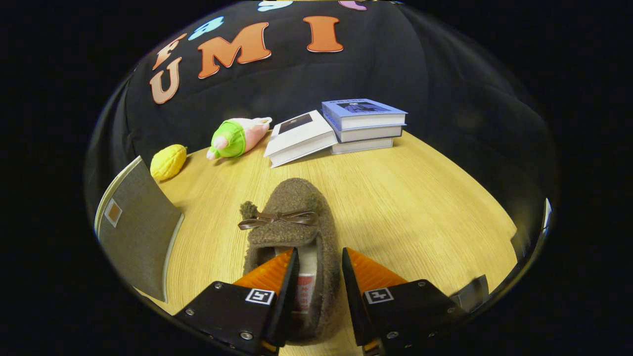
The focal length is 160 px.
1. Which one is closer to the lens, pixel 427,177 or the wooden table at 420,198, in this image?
the wooden table at 420,198
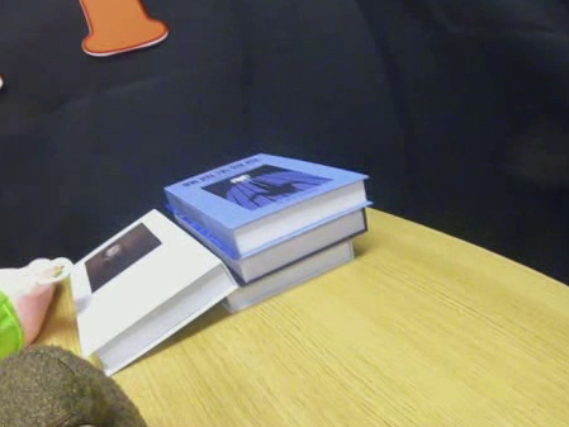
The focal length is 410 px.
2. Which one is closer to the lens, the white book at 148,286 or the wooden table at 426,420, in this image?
the wooden table
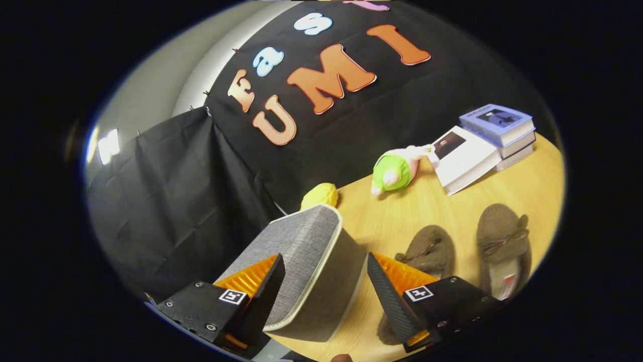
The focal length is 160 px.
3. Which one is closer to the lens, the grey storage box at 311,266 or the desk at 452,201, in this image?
the grey storage box
